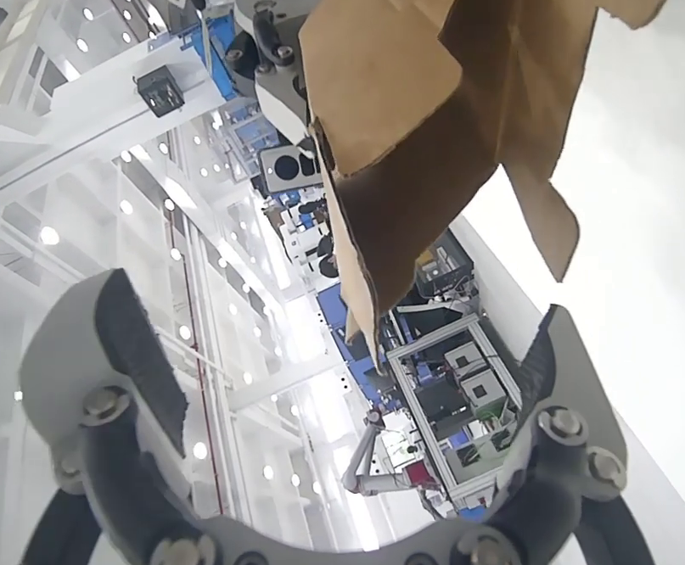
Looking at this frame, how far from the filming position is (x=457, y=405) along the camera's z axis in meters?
3.414

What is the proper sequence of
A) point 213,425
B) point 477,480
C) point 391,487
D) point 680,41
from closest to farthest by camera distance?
point 680,41 → point 477,480 → point 391,487 → point 213,425

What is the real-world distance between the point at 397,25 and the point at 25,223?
21.875ft

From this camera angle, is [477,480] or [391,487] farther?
[391,487]

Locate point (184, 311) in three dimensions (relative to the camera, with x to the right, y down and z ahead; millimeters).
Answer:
(-2635, 490, 6728)

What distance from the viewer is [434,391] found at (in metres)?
3.528

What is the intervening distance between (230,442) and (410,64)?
6.363 meters

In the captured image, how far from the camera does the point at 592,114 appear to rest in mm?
305

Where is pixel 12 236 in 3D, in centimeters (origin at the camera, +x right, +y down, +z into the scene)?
(-419.8, -59.0, 497.9)

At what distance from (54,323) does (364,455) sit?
3692 millimetres

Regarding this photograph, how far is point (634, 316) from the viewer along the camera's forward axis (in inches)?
14.48

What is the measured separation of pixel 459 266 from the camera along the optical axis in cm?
306.1

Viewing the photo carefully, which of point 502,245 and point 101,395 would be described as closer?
point 101,395

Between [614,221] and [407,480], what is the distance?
3.355 meters

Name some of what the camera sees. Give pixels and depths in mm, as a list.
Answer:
- carton (405, 32): 109 mm

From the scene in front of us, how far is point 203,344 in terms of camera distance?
649.5cm

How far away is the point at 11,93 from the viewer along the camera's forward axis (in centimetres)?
496.3

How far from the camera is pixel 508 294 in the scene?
2.605 metres
